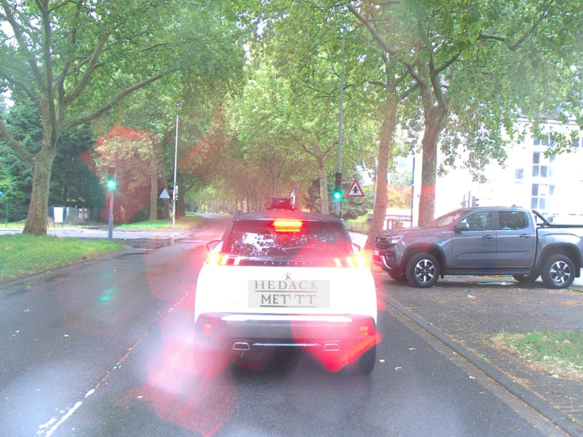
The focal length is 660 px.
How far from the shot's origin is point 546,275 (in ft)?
50.2

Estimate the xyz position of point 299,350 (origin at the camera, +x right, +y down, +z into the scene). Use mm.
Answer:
(70, 1119, 5888)

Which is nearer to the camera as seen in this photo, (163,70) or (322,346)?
(322,346)

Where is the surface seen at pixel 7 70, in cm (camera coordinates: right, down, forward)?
(-1250, -623, 2937)

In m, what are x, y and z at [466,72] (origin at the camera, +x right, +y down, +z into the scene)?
(4.20, -3.33, 15.85)

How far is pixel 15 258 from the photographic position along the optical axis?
57.6 feet

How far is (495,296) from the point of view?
13.3 meters

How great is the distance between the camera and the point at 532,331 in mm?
8847

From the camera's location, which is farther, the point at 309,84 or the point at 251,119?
the point at 251,119

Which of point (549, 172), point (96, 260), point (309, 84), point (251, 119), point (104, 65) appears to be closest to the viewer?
point (96, 260)

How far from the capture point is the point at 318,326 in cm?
590

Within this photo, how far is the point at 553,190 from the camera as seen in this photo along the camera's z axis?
5553 centimetres

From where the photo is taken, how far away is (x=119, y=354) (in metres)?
7.04

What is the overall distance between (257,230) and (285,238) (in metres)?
0.27

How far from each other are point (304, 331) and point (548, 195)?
53649 millimetres

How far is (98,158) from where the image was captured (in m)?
61.1

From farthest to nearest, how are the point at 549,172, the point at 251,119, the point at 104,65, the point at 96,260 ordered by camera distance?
the point at 549,172, the point at 251,119, the point at 104,65, the point at 96,260

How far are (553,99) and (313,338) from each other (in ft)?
53.1

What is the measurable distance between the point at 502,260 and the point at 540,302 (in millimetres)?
2690

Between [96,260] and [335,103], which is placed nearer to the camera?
[96,260]

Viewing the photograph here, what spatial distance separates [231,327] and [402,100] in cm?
2482

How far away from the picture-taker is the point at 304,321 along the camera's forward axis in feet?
19.4

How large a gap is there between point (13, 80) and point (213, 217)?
26.2m
